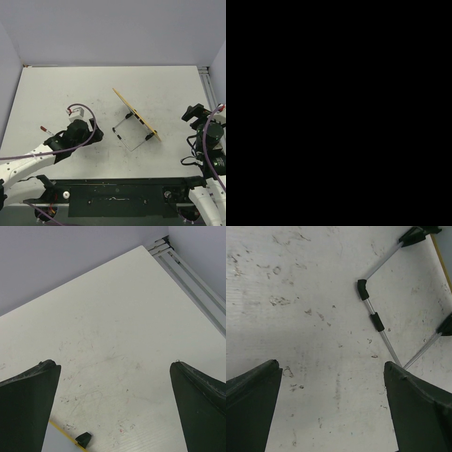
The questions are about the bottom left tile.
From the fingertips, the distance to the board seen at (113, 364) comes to 29.9 cm.
